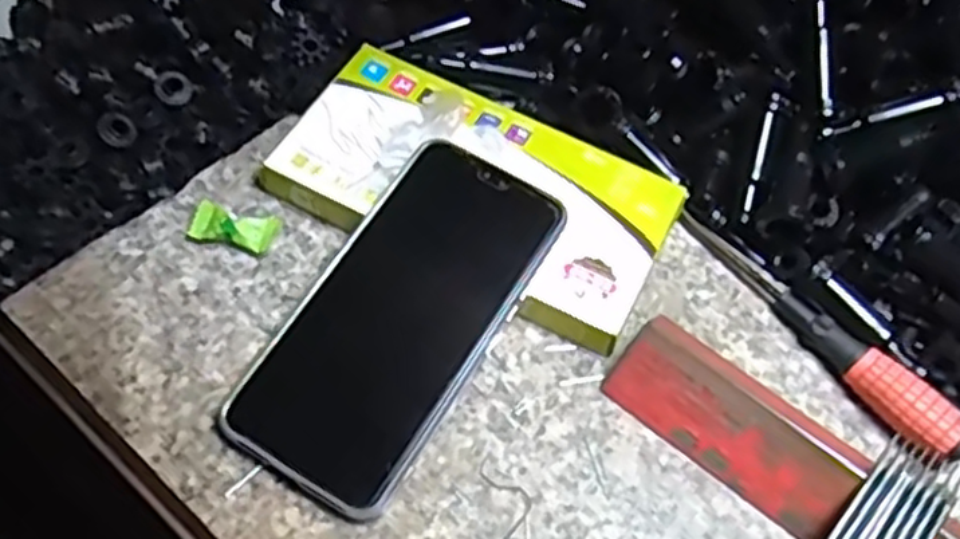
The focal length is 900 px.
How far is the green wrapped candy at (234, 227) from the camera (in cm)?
40.0
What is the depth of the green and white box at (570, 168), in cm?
41.0
